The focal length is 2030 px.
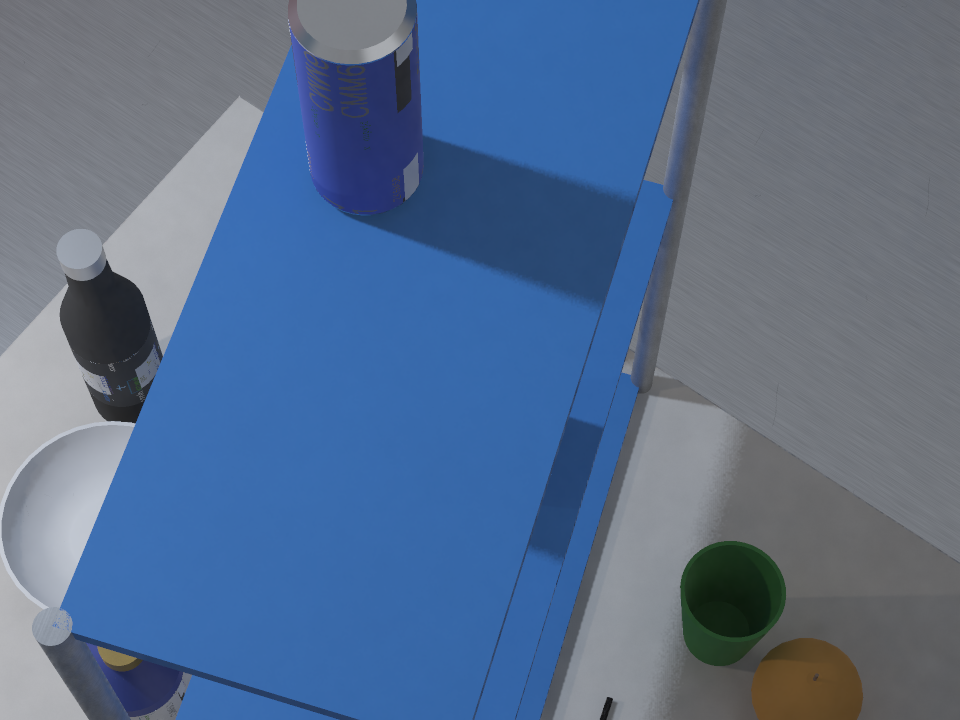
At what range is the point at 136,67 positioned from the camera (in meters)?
2.558

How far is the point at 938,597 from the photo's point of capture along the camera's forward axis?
147.7cm

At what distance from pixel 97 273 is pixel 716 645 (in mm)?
487

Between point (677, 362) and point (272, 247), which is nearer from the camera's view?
point (272, 247)

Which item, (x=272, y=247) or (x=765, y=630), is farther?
(x=765, y=630)

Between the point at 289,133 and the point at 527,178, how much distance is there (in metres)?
0.115

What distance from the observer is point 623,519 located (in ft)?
4.927

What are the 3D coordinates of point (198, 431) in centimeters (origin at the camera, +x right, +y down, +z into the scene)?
(-12.4, 3.1, 89.3)

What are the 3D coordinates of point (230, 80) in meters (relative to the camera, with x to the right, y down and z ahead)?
(-0.313, -0.351, 2.550)

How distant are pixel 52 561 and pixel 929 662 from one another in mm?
638

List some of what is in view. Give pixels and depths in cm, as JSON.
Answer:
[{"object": "cup", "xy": [729, 601], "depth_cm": 146.8}]

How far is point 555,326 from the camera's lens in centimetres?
91.6

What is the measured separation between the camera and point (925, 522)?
90.72 inches

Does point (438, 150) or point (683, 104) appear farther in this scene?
point (683, 104)

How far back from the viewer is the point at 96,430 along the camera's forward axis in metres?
1.494

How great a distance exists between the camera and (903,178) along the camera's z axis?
8.181 ft

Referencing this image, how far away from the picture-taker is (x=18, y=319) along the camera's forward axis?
240.8 centimetres

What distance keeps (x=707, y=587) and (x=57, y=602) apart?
464 mm
